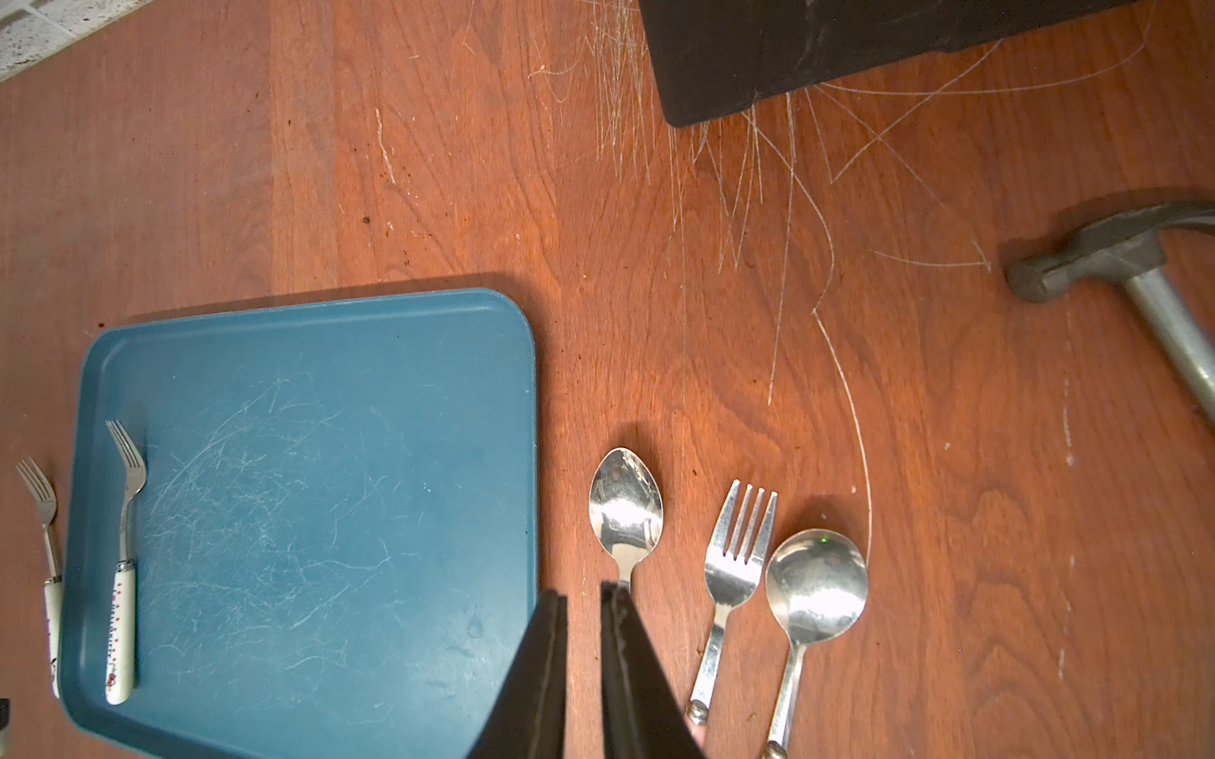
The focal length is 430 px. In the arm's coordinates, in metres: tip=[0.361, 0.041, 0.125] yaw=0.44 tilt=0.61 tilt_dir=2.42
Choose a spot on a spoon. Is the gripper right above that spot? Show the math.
Spoon: pixel (626, 501)
Going straight down, the gripper lands at: (654, 516)
Error right in the picture ≈ -0.012 m
Error up in the picture ≈ 0.006 m
Picture right, in the arm's axes = (cos(yaw), sin(yaw)) = (cos(0.44), sin(0.44)) = (0.905, 0.426)
Picture up, in the arm's axes = (-sin(yaw), cos(yaw)) = (-0.426, 0.905)
Move = error right × picture right + error up × picture up = -0.012 × (0.905, 0.426) + 0.006 × (-0.426, 0.905) = (-0.013, 0.000) m
Goal = tip + move = (0.361, 0.041) + (-0.013, 0.000) = (0.348, 0.041) m
Distance to move = √((-0.013)² + 0.000²) = 0.013 m
Lined up (within 0.02 m)? 0.013 < 0.02, so yes
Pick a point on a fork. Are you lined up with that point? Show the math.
Fork: pixel (120, 657)
Going straight down, the gripper lands at: (654, 516)
Error right in the picture ≈ -0.365 m
Error up in the picture ≈ -0.112 m
Picture right, in the arm's axes = (cos(yaw), sin(yaw)) = (cos(0.44), sin(0.44)) = (0.905, 0.426)
Picture up, in the arm's axes = (-sin(yaw), cos(yaw)) = (-0.426, 0.905)
Move = error right × picture right + error up × picture up = -0.365 × (0.905, 0.426) + (-0.112) × (-0.426, 0.905) = (-0.283, -0.257) m
Goal = tip + move = (0.361, 0.041) + (-0.283, -0.257) = (0.078, -0.216) m
Distance to move = √((-0.283)² + (-0.257)²) = 0.382 m
Lined up (within 0.02 m)? 0.382 ≥ 0.02, so no
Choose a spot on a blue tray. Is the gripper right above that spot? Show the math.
Blue tray: pixel (331, 428)
Going straight down, the gripper lands at: (654, 516)
Error right in the picture ≈ -0.197 m
Error up in the picture ≈ 0.034 m
Picture right, in the arm's axes = (cos(yaw), sin(yaw)) = (cos(0.44), sin(0.44)) = (0.905, 0.426)
Picture up, in the arm's axes = (-sin(yaw), cos(yaw)) = (-0.426, 0.905)
Move = error right × picture right + error up × picture up = -0.197 × (0.905, 0.426) + 0.034 × (-0.426, 0.905) = (-0.193, -0.053) m
Goal = tip + move = (0.361, 0.041) + (-0.193, -0.053) = (0.168, -0.012) m
Distance to move = √((-0.193)² + (-0.053)²) = 0.200 m
Lined up (within 0.02 m)? 0.200 ≥ 0.02, so no
